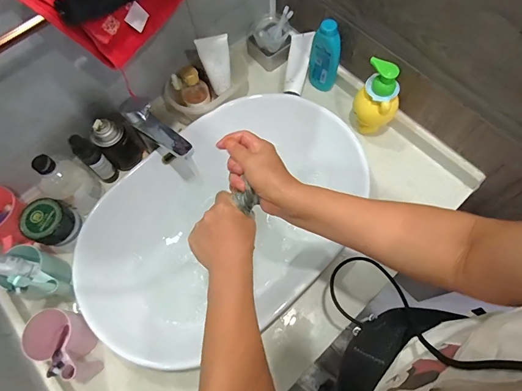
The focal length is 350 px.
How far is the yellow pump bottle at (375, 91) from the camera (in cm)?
67.8
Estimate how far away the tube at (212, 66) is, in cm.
69.5
